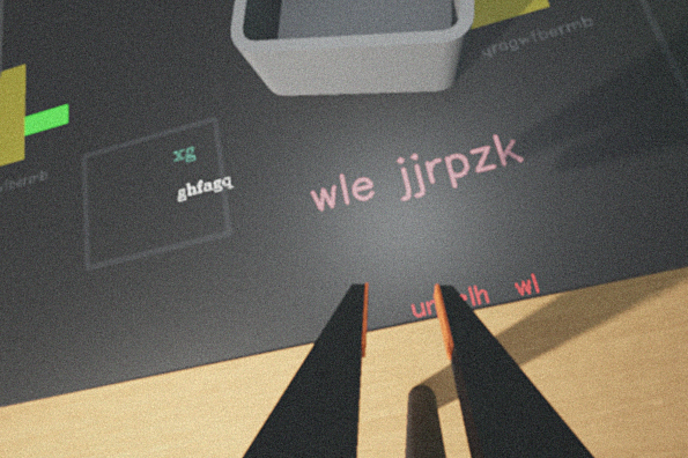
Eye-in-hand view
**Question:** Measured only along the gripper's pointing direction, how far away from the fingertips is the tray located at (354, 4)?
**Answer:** Approximately 155 mm.

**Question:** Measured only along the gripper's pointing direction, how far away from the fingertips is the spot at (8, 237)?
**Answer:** Approximately 79 mm.

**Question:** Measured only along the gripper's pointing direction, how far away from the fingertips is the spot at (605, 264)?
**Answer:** Approximately 37 mm.

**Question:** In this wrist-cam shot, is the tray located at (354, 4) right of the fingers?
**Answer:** Nope.

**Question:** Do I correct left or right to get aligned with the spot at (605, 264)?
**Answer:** Right.

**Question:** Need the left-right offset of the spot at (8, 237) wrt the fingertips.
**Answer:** 267 mm left.

